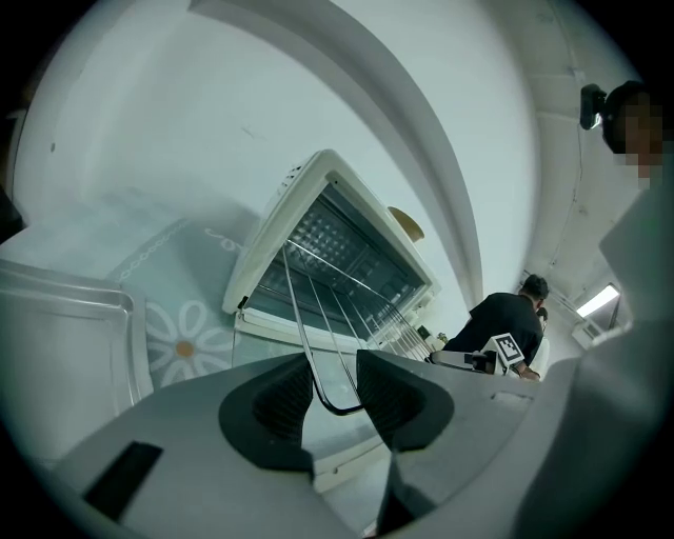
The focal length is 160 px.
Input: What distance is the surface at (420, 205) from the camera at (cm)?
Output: 69.0 cm
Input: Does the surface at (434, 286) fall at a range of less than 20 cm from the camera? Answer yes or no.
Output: no
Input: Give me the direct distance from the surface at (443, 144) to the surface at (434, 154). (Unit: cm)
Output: 7.8 cm
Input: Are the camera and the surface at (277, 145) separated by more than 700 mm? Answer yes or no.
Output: no
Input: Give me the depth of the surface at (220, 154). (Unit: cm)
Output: 35.1 cm
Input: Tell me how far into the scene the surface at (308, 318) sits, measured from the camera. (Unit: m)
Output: 0.330 m
